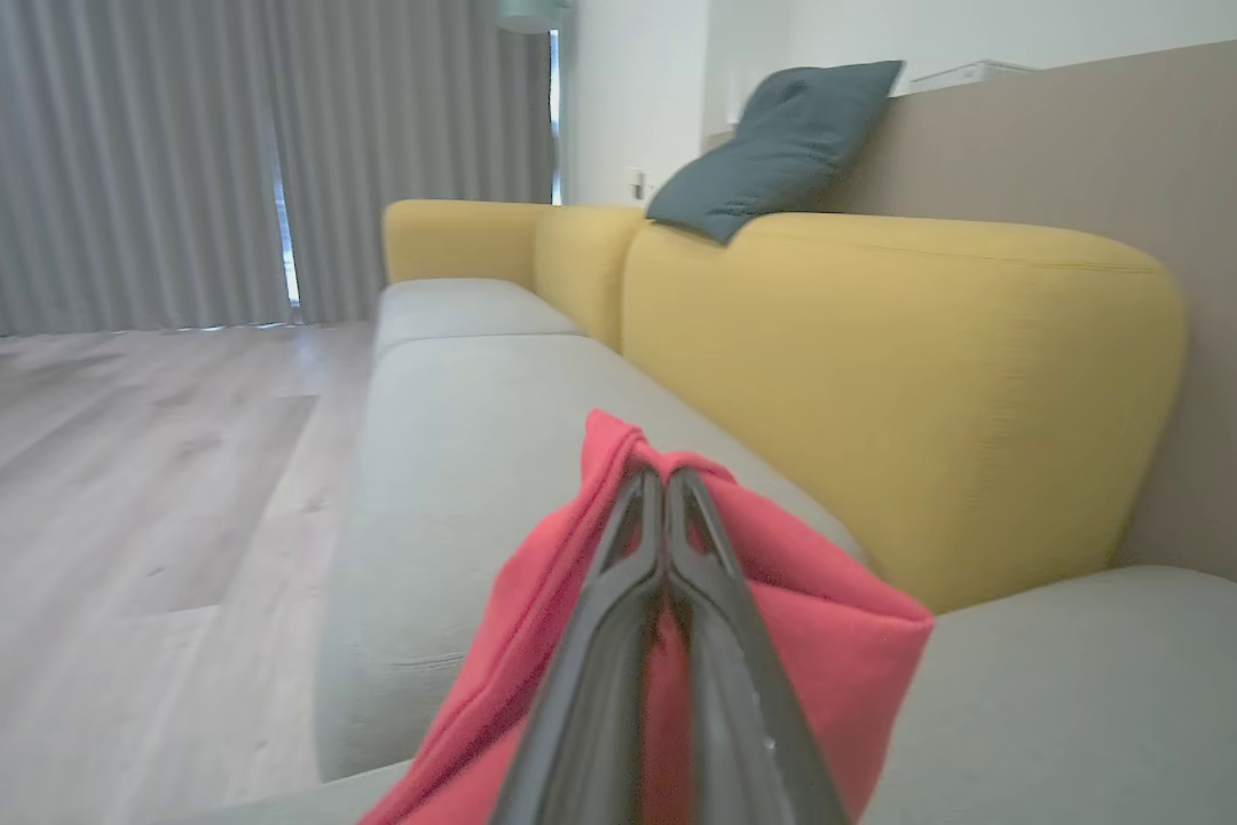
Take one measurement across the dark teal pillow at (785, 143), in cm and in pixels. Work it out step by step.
Physical span ≈ 41.8 cm
Opposite edges: (701, 232), (861, 64)
Apparent span = √((861 - 701)² + (232 - 64)²) = 232 px
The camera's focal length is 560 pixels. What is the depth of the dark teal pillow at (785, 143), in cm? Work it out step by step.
Distance = focal length · physical span / apparent span = 560 · 41.8 / 232 = 100.9 cm
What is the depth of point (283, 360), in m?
2.403
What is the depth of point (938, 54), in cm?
120.4
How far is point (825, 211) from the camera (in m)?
1.163
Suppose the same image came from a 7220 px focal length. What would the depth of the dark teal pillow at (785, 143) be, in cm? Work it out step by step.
Distance = focal length · physical span / apparent span = 7220 · 41.8 / 232 = 1300.8 cm
